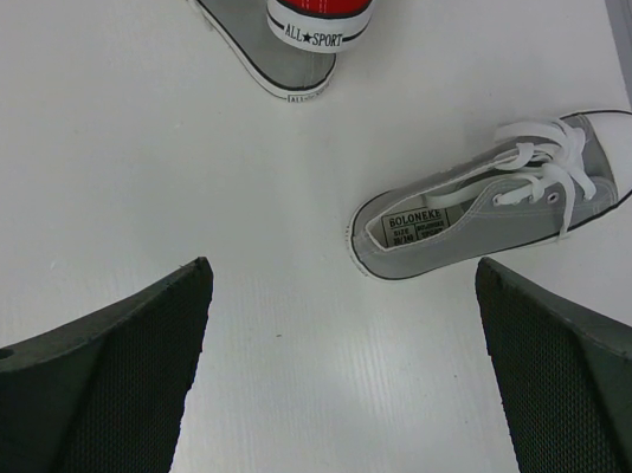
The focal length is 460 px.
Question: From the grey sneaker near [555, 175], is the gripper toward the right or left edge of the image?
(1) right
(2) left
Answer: (2) left

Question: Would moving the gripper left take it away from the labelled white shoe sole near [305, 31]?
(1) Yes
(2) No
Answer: (2) No

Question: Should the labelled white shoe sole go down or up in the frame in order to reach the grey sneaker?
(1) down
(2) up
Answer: (1) down

